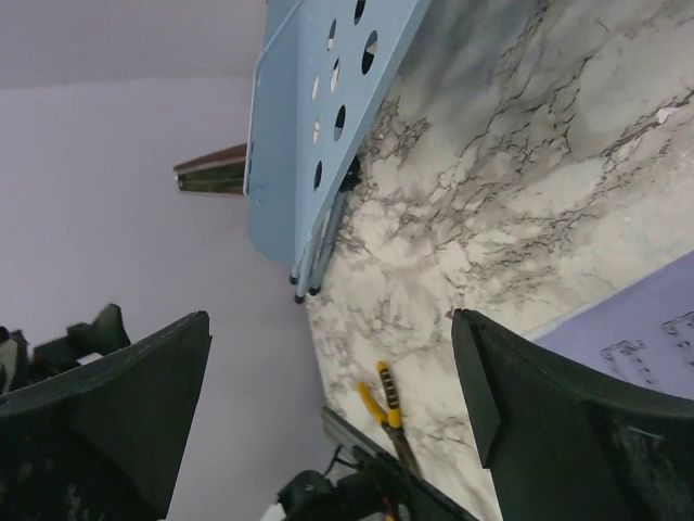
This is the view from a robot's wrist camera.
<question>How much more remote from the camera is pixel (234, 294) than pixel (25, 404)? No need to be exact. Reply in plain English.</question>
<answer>The difference in camera distance, pixel (234, 294) minus pixel (25, 404), is 807 millimeters.</answer>
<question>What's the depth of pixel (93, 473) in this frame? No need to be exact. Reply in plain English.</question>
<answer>From the lens, pixel (93, 473) is about 80 millimeters away.</answer>
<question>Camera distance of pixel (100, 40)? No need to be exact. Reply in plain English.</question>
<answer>The camera's distance to pixel (100, 40) comes out to 703 millimeters.</answer>
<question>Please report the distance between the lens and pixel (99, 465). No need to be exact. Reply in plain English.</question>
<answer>Along the camera's viewing axis, pixel (99, 465) is 82 millimeters out.</answer>
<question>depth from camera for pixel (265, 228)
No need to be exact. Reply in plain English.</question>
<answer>The estimated depth of pixel (265, 228) from the camera is 306 millimeters.</answer>
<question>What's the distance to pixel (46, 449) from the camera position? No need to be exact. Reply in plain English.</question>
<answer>From the viewpoint of this photo, pixel (46, 449) is 68 millimeters away.</answer>
